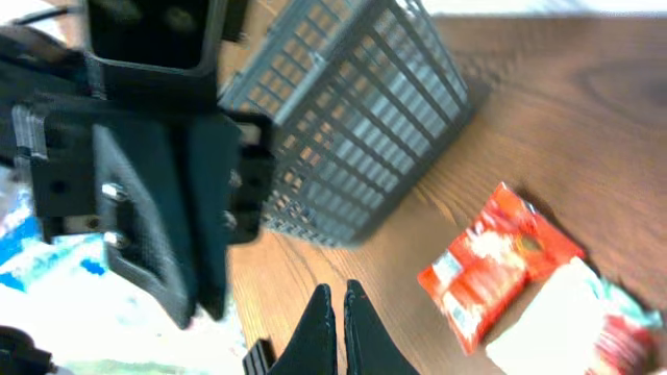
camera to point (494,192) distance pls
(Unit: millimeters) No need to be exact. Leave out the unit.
448

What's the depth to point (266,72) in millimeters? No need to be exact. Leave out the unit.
613

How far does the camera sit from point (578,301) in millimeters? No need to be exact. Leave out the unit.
311

